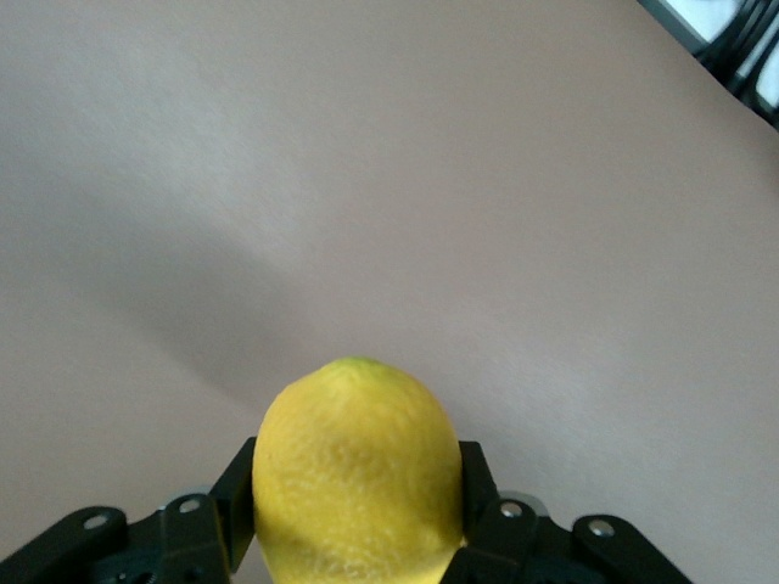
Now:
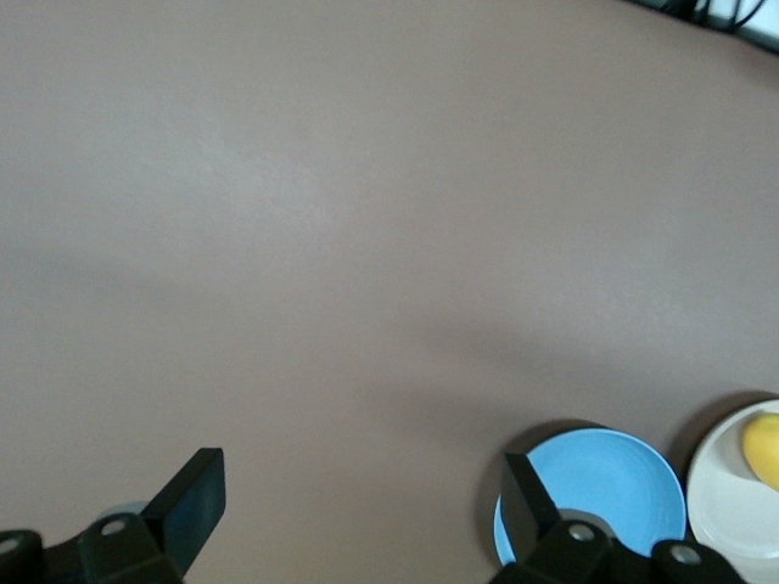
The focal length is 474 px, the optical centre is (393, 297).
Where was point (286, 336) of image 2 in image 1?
out of view
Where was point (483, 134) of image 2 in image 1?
[392, 118]
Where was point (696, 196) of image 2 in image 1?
[663, 331]
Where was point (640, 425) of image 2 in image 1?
out of view
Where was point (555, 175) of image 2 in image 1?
[478, 223]
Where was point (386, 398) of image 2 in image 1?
[76, 480]
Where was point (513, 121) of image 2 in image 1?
[443, 116]
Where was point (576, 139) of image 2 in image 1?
[526, 182]
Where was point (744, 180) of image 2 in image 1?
[730, 333]
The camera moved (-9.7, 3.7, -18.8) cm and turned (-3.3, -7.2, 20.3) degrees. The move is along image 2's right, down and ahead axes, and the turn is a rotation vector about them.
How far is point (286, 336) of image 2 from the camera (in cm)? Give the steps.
In image 1: out of view, so can't triangulate
Estimated depth ≈ 47.8 cm
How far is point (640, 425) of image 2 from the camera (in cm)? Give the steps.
In image 1: out of view, so can't triangulate
Estimated depth ≈ 49.6 cm
